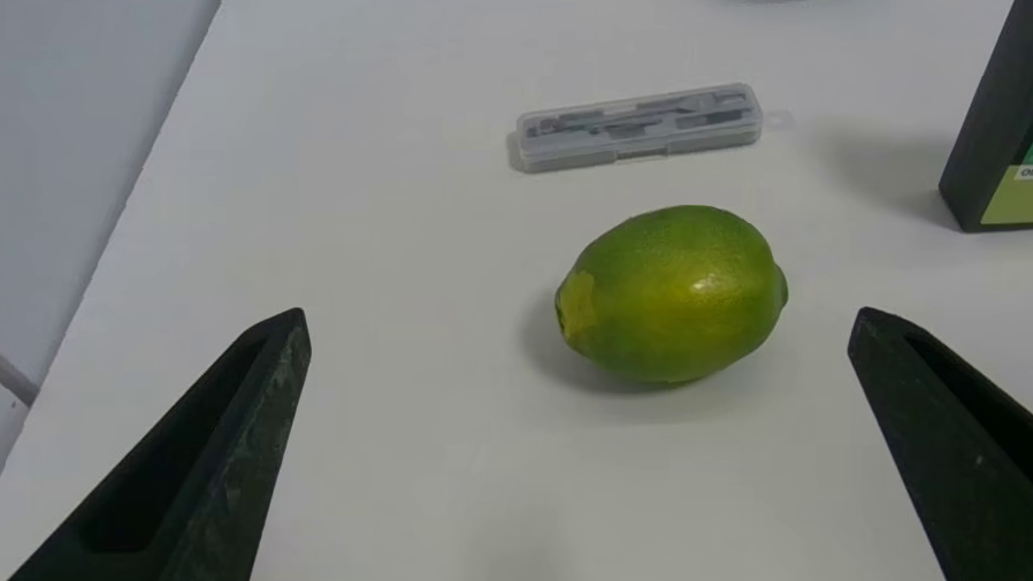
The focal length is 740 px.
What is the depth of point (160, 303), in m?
0.36
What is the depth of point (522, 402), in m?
0.30
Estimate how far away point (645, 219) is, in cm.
27.4
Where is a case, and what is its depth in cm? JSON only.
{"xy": [637, 125], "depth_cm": 38.5}
